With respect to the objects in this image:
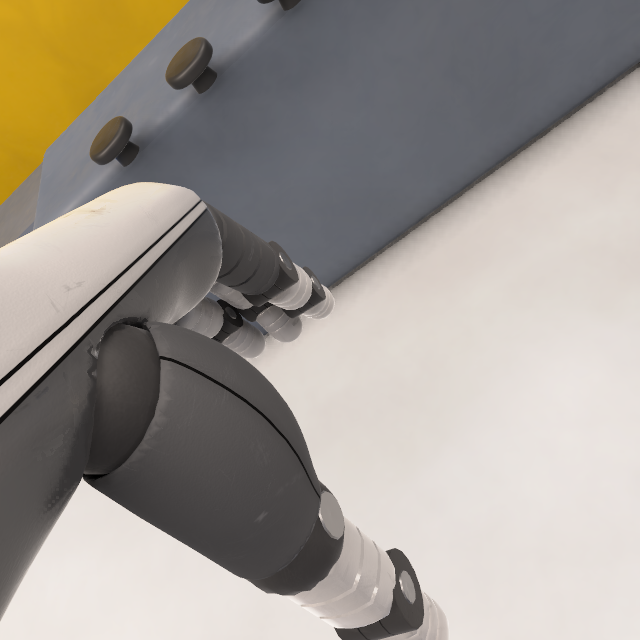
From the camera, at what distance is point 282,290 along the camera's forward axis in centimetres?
22.9

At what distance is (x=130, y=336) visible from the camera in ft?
0.340

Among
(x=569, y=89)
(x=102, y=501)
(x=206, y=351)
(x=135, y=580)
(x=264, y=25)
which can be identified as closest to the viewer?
(x=206, y=351)

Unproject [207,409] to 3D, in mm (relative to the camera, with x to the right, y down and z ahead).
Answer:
(-23, 18, 103)

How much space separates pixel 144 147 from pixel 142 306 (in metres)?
0.381

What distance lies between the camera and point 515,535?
0.410 m

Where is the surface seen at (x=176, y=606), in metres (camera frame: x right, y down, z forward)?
(-0.164, 0.327, 0.574)

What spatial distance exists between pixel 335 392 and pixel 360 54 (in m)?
0.343

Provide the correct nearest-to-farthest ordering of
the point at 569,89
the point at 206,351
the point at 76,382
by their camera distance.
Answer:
the point at 76,382 < the point at 206,351 < the point at 569,89

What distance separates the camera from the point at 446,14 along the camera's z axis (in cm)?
43.1

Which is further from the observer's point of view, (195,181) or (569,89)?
(569,89)

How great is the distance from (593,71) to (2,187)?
3301 millimetres

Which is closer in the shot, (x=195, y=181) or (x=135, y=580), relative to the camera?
(x=195, y=181)

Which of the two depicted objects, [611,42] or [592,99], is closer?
[611,42]

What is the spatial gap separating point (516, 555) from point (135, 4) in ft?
9.608

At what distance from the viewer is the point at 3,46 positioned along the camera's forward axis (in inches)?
97.01

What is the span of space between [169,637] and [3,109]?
2.979 m

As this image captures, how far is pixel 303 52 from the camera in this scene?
0.421 m

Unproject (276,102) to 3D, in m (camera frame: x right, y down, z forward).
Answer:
(-0.039, -0.193, 0.446)

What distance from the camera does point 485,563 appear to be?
0.413m

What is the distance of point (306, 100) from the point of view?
45.2cm

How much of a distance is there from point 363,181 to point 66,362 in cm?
48.2

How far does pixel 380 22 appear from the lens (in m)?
0.421
